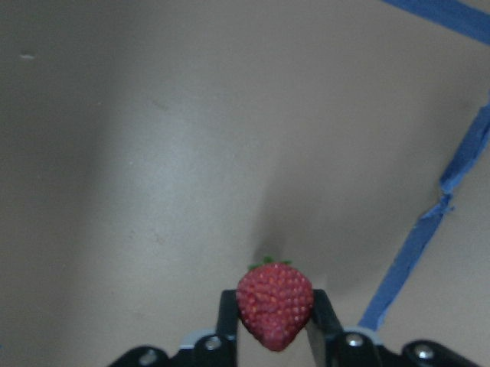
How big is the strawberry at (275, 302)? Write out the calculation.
Physical size ≈ 2.9 cm
Edges: (246, 273), (301, 328)
Size in the image = √((301 - 246)² + (328 - 273)²) = 78 px
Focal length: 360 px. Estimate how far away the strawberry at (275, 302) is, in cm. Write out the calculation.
Distance = focal length × physical size / size in the image = 360 × 2.9 / 78 = 13.4 cm
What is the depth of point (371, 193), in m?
0.154
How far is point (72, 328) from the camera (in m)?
0.188
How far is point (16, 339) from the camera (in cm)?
19.4
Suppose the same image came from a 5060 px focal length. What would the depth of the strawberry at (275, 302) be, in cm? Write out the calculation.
Distance = focal length × physical size / size in the image = 5060 × 2.9 / 78 = 188.1 cm
